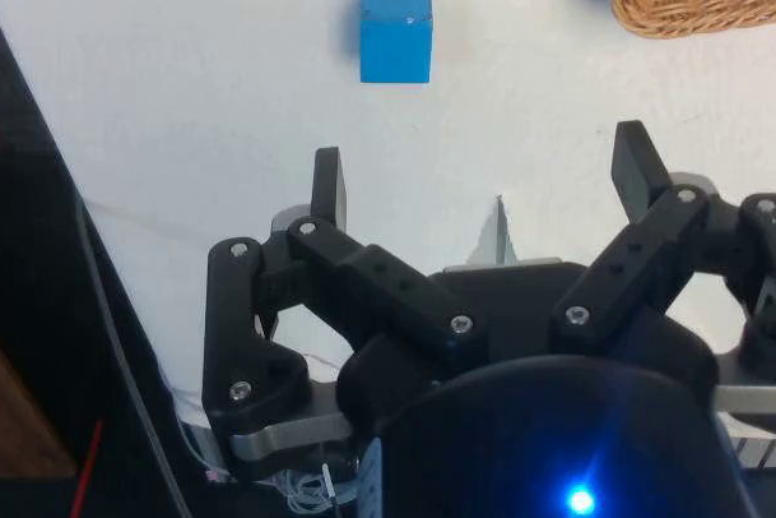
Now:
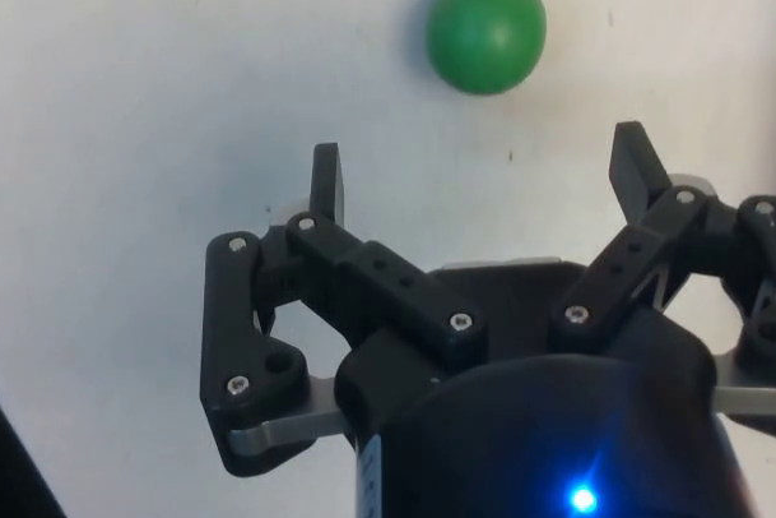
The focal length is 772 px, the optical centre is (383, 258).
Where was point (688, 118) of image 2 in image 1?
out of view
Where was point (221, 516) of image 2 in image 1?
[198, 195]
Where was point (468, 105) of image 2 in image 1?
out of view
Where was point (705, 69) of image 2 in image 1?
out of view
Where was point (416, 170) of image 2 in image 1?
out of view
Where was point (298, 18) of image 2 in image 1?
out of view
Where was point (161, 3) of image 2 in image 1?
out of view
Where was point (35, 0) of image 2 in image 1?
out of view
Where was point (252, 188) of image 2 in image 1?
out of view
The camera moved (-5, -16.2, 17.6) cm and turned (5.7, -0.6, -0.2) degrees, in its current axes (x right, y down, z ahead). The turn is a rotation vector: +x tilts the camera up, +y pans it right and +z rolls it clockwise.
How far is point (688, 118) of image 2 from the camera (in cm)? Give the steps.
Match in image 1: out of view, so can't triangulate
Depth ~ 32.7 cm
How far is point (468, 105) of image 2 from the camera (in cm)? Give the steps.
Match in image 1: out of view, so can't triangulate
Depth ~ 32.5 cm
